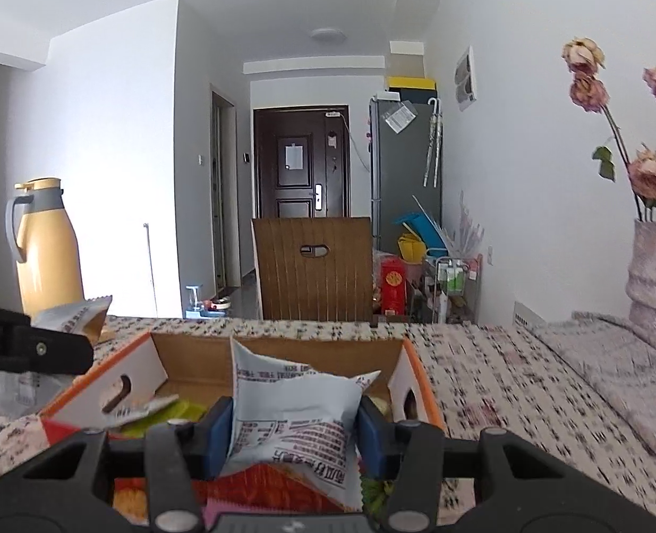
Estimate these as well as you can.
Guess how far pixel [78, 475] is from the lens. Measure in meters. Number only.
0.06
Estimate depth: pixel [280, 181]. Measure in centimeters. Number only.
486
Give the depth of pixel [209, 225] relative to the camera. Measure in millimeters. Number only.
3480
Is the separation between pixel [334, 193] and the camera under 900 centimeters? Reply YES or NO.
YES.
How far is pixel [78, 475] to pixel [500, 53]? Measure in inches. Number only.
80
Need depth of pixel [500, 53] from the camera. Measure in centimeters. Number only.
154
